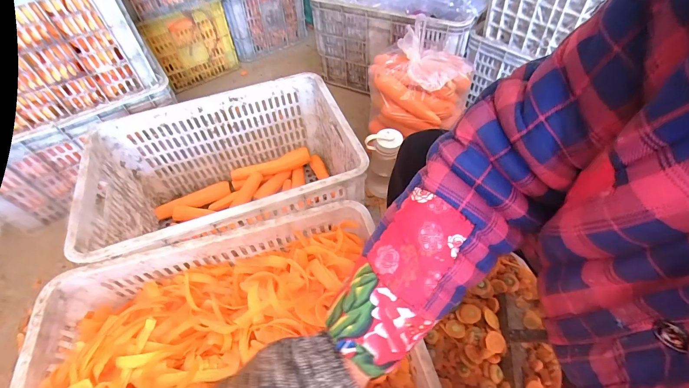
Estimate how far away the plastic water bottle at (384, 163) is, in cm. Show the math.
Edge pixels: (388, 128), (368, 196)
True size ≈ 18.8 cm
Apparent size = √((388 − 368)² + (196 − 128)²) = 71 px
Focal length ≈ 320 px
Depth = focal length × true size / apparent size = 320 × 18.8 / 71 = 84.7 cm
